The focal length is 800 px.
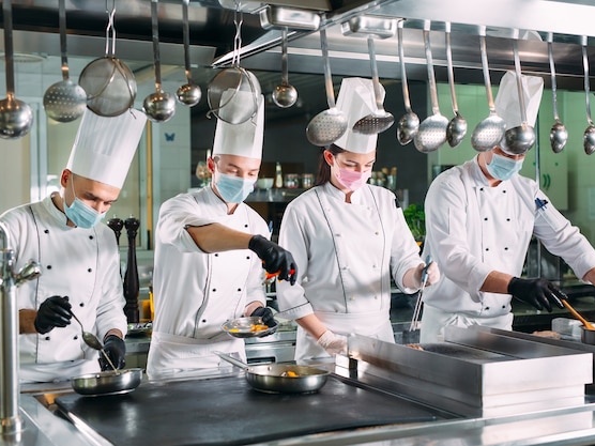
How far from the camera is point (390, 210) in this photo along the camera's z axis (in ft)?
11.5

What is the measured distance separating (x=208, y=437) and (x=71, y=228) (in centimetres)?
145

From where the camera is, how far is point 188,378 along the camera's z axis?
237 centimetres

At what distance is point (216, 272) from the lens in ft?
10.2

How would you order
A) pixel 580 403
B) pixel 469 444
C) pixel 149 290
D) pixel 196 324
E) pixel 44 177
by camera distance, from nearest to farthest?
pixel 469 444, pixel 580 403, pixel 196 324, pixel 149 290, pixel 44 177

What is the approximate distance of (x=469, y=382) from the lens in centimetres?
202

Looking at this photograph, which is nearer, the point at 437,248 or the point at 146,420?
the point at 146,420

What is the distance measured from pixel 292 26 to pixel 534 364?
42.9 inches

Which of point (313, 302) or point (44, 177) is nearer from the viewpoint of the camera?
point (313, 302)

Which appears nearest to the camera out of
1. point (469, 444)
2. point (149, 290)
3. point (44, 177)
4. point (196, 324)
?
point (469, 444)

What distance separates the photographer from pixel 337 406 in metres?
1.99

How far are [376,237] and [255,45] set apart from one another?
1228mm

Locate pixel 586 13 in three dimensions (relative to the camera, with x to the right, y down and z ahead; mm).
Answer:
(832, -603, 2281)

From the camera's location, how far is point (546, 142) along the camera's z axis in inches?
265

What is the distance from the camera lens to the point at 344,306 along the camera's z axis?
128 inches

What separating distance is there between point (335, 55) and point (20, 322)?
1373 millimetres

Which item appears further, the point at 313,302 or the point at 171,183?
the point at 171,183

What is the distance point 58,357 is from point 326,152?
1339 mm

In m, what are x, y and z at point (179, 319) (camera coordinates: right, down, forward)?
(-0.46, 0.37, 3.08)

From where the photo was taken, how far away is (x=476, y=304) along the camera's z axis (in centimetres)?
350

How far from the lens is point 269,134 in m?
8.52

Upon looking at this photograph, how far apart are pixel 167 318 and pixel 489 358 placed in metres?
1.34

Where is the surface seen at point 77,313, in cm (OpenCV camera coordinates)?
(-79, 33, 289)
